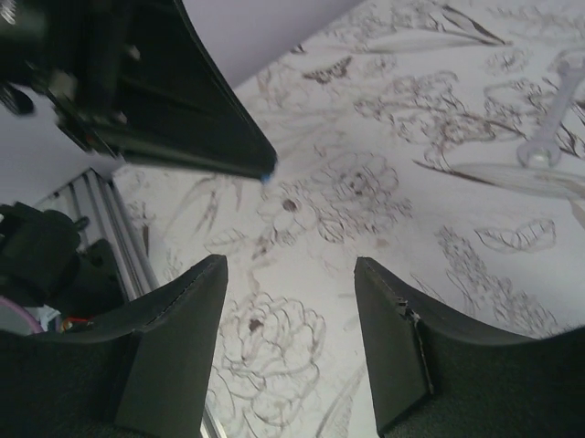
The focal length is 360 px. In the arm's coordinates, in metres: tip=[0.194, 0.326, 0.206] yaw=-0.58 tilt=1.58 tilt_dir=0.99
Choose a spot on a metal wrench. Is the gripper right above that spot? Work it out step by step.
Metal wrench: pixel (541, 150)
Going straight down, the gripper lands at: (364, 392)
Gap right in the image ≈ 0.217 m
Gap up in the image ≈ 0.218 m
Image right, in the arm's axes = (cos(yaw), sin(yaw)) = (cos(-0.58), sin(-0.58)) = (0.836, -0.548)
Image up, in the arm's axes = (-sin(yaw), cos(yaw)) = (0.548, 0.836)
Move = gap right * image right + gap up * image up = 0.217 * (0.836, -0.548) + 0.218 * (0.548, 0.836) = (0.301, 0.063) m
New position = tip + move = (0.194, 0.326) + (0.301, 0.063) = (0.495, 0.389) m
Length of the move = sqrt(0.301^2 + 0.063^2) = 0.308 m
Lined up (within 0.02 m)? 0.308 >= 0.02, so no
